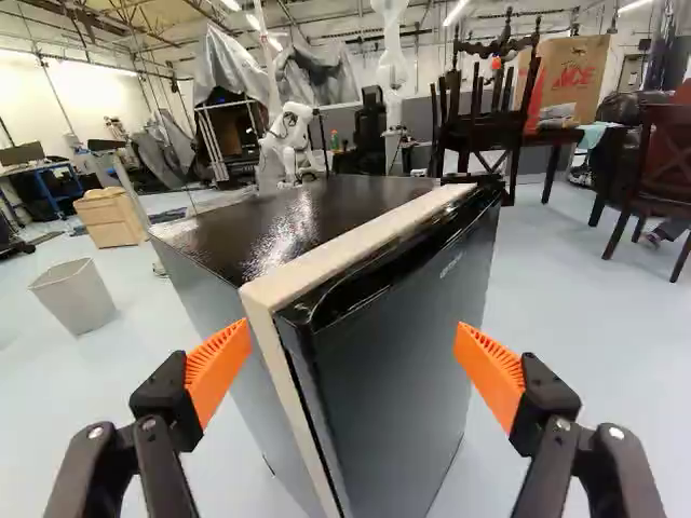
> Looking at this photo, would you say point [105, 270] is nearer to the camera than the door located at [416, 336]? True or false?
False.
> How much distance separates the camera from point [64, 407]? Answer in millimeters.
1110mm.
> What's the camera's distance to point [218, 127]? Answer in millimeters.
4960mm.
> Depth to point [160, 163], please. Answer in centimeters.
651.3cm.
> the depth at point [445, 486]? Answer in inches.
29.5in.
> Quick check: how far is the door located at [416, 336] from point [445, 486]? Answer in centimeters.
71.7cm.
